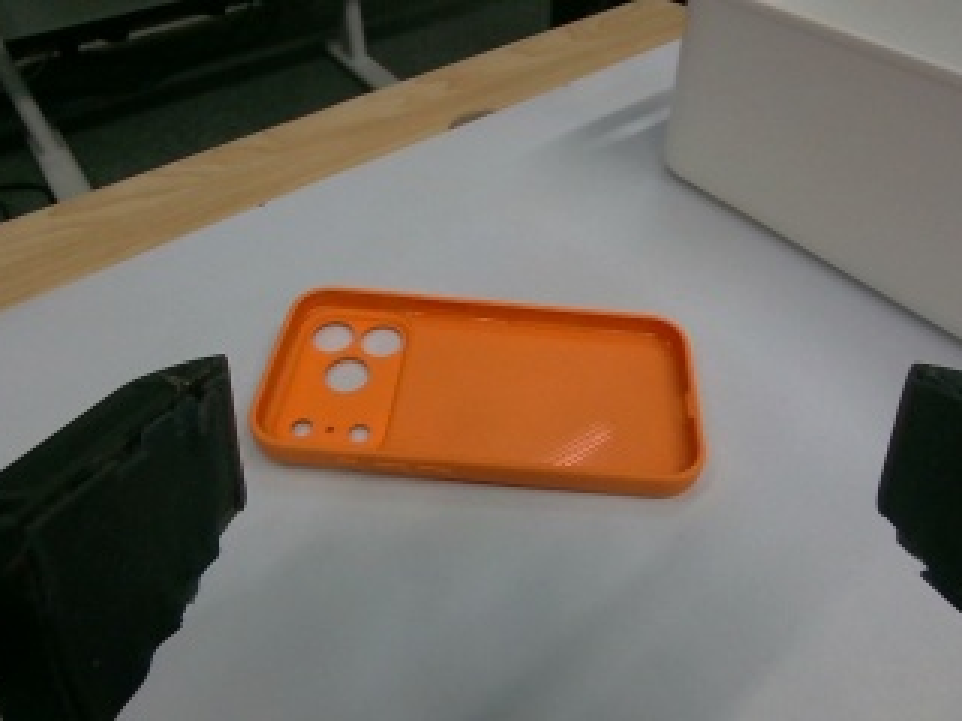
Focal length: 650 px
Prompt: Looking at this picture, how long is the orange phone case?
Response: 0.154 m

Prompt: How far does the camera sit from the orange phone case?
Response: 0.237 m

